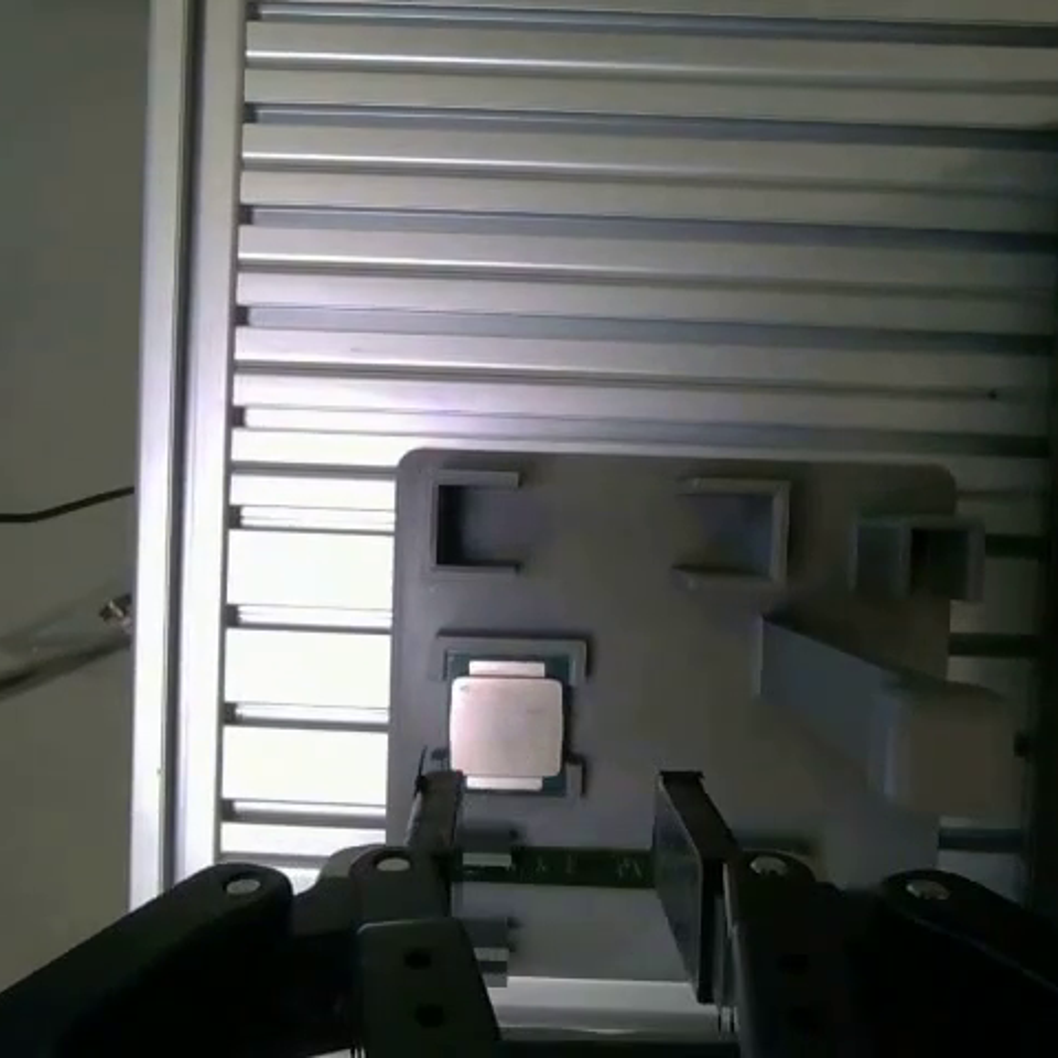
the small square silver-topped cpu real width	42 mm
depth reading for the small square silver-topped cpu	326 mm
